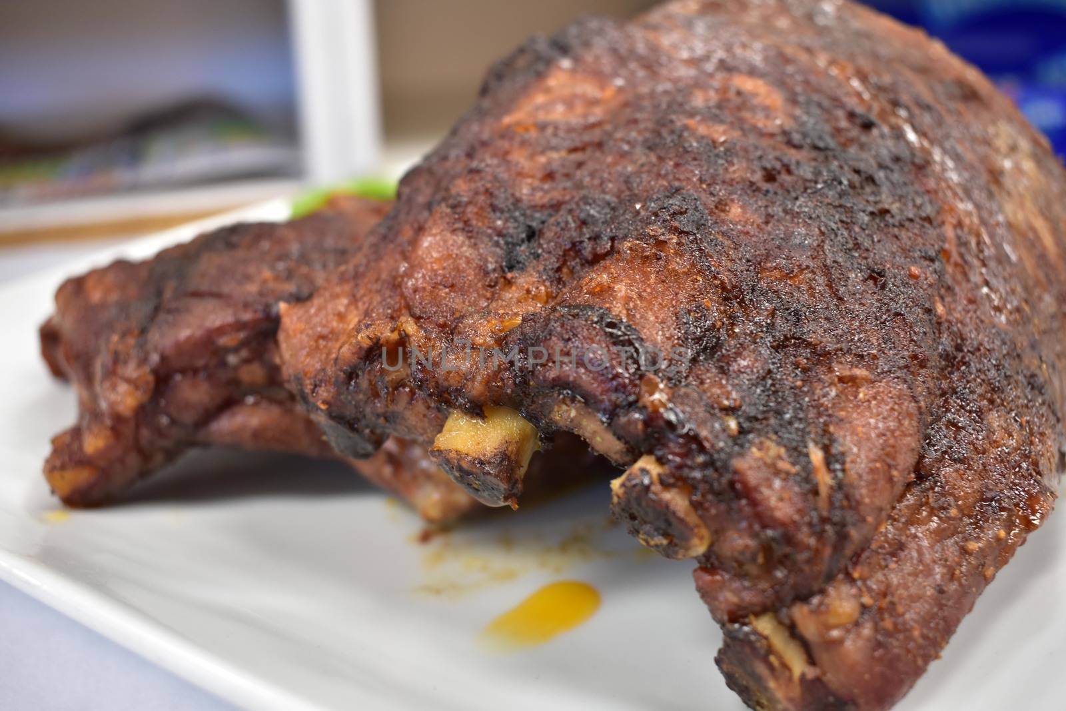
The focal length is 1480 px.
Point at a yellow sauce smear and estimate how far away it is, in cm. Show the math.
Location: (543, 616)
Endpoints: (486, 642), (597, 592)
Span in the image = √((597 - 486)² + (642 - 592)²) = 122 px
Physical span ≈ 2.6 cm
Depth = focal length · physical span / span in the image = 1480 · 2.6 / 122 = 31.5 cm
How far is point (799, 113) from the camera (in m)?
0.32
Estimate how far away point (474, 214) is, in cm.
31.1
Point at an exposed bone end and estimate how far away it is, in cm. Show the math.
Location: (488, 453)
Endpoints: (442, 430), (525, 472)
Span in the image = √((525 - 442)² + (472 - 430)²) = 93 px
Physical span ≈ 1.8 cm
Depth = focal length · physical span / span in the image = 1480 · 1.8 / 93 = 28.6 cm
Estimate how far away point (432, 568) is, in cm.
33.6
